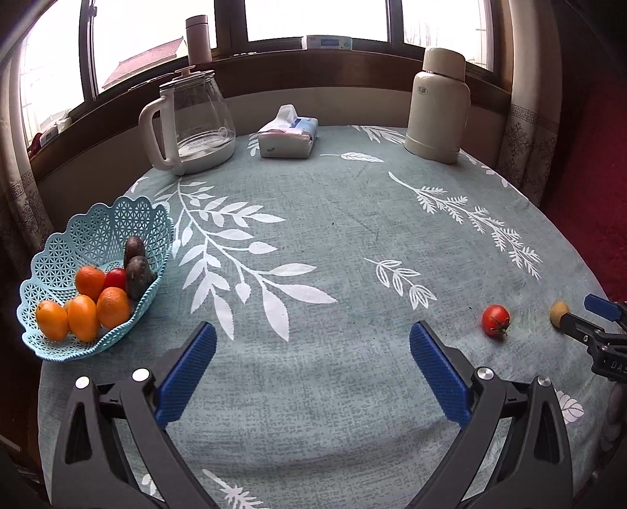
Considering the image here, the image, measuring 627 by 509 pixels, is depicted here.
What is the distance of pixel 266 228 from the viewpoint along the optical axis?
265mm

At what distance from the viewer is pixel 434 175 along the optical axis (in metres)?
0.355

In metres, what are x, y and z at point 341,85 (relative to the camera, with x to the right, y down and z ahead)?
(0.084, -0.474, 0.543)

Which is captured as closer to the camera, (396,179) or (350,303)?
(350,303)

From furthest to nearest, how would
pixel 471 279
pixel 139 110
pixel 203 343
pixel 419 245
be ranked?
pixel 139 110 > pixel 419 245 > pixel 471 279 > pixel 203 343

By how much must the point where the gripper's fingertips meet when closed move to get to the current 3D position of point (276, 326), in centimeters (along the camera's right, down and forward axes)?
(-2.7, 1.9, 5.0)

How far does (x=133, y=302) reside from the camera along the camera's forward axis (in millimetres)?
175

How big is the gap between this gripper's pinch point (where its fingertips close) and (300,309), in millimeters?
62

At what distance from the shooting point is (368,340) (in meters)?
0.170

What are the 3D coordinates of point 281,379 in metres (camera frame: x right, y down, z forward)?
(-0.020, 0.083, 0.148)

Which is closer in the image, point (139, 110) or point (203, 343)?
point (203, 343)

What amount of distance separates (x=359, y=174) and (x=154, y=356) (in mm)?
345

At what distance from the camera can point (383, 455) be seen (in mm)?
106

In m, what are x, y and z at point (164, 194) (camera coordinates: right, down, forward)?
(-0.238, -0.100, 0.329)

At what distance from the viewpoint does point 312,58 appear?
0.475 meters

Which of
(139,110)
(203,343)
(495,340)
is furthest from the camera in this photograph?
(139,110)

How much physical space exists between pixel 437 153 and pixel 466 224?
22.4cm

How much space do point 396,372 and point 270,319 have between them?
0.104 m

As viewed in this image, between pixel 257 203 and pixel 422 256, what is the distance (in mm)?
208

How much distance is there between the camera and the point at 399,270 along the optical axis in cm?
21.7

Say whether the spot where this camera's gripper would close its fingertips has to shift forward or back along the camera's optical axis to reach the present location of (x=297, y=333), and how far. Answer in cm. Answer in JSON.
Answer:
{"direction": "forward", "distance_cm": 4.7}

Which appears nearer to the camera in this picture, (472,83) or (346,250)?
(346,250)

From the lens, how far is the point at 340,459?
4.20 inches

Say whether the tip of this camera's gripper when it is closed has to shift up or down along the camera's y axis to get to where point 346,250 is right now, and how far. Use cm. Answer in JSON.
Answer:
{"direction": "up", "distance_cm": 4.1}

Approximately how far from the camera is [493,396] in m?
0.050

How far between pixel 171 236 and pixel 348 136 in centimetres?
43.7

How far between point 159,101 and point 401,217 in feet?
1.356
